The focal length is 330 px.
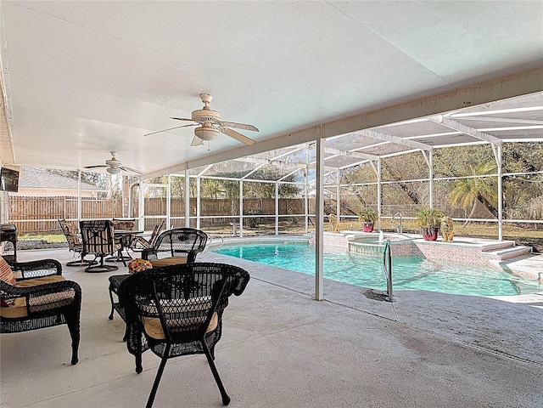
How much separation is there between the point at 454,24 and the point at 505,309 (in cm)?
360

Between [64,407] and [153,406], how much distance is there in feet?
1.83

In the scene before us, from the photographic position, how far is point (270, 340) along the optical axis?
3109mm

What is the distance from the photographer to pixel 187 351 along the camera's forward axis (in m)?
2.18

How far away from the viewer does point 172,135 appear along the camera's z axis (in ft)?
17.9

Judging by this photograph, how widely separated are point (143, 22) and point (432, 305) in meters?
4.32

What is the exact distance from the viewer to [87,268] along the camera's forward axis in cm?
651

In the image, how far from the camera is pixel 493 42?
2.27 meters

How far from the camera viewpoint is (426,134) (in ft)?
26.8

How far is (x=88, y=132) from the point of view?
5.35 metres

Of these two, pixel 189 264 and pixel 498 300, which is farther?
pixel 498 300

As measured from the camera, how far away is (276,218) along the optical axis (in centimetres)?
1377

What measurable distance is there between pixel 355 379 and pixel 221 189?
36.3ft

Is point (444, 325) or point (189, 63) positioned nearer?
point (189, 63)

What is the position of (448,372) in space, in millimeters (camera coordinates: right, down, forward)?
(1347, 1282, 2520)

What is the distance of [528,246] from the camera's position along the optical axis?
924 cm

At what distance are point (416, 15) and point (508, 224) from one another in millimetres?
10135

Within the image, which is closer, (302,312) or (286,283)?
(302,312)

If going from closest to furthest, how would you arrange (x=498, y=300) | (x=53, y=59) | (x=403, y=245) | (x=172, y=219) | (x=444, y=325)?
(x=53, y=59)
(x=444, y=325)
(x=498, y=300)
(x=403, y=245)
(x=172, y=219)

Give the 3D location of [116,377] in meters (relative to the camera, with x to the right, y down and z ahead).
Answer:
(-1.13, 1.27, 2.42)

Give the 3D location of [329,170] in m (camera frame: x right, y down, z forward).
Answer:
(2.42, -1.39, 13.76)

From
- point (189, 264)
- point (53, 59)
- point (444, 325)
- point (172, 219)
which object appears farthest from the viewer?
point (172, 219)

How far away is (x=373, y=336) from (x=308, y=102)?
250cm
